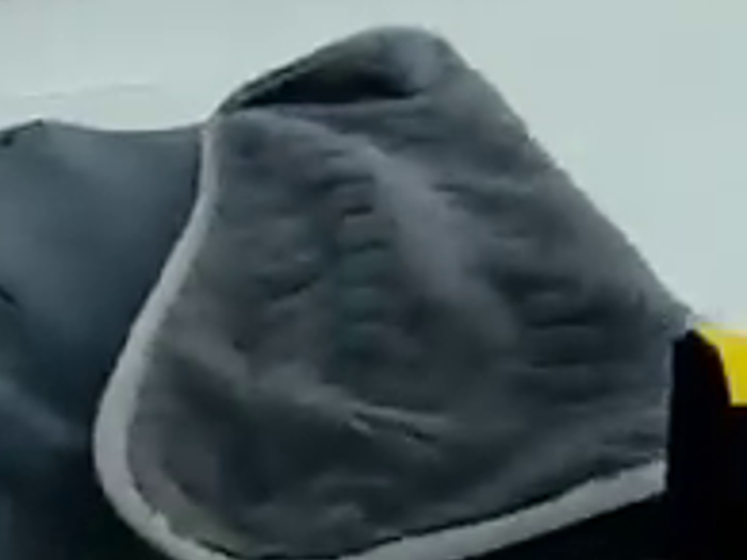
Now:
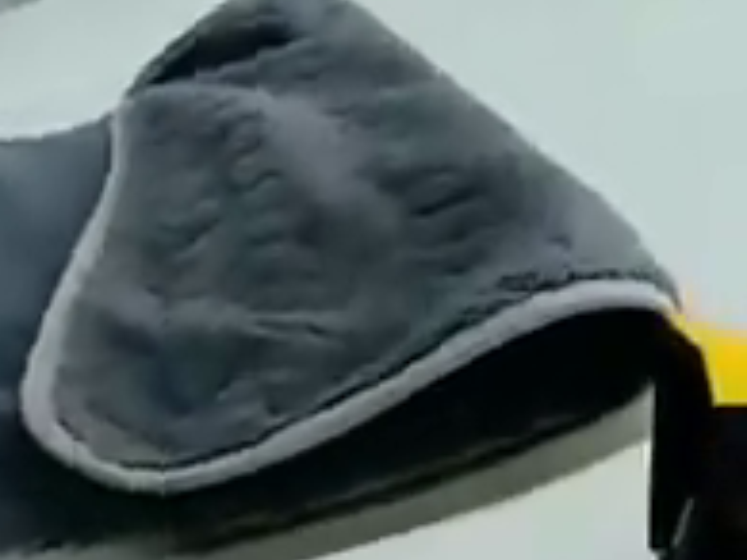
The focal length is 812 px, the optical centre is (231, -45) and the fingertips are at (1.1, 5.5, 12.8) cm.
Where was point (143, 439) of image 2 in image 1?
[218, 517]
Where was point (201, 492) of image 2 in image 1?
out of view
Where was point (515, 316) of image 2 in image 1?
[646, 477]
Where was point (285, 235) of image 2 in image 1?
[388, 317]
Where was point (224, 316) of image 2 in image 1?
[316, 395]
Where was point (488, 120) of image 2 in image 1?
[612, 237]
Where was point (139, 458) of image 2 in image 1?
[215, 540]
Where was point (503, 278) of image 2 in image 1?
[634, 432]
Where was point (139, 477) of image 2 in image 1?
out of view
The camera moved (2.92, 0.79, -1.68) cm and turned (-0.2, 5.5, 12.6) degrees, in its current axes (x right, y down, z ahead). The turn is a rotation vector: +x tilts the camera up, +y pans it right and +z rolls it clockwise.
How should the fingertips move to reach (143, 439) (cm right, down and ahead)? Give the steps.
Same point in image 1: (218, 517)
Lens distortion: too large to triangulate
Depth ≈ 15.3 cm
Right of the camera ≈ -1.9 cm
Down from the camera ≈ 10.5 cm
Offset = (right, down, depth) − fingertips = (-1.9, 10.5, 15.3) − (1.1, 5.5, 12.8) = (-3.0, 5.0, 2.5) cm
Between the fingers? no
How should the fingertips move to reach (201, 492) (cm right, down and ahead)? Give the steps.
Same point in image 1: out of view, so can't triangulate
Depth ≈ 14.7 cm
Right of the camera ≈ -0.7 cm
Down from the camera ≈ 11.6 cm
Offset = (right, down, depth) − fingertips = (-0.7, 11.6, 14.7) − (1.1, 5.5, 12.8) = (-1.8, 6.1, 1.9) cm
Between the fingers? no
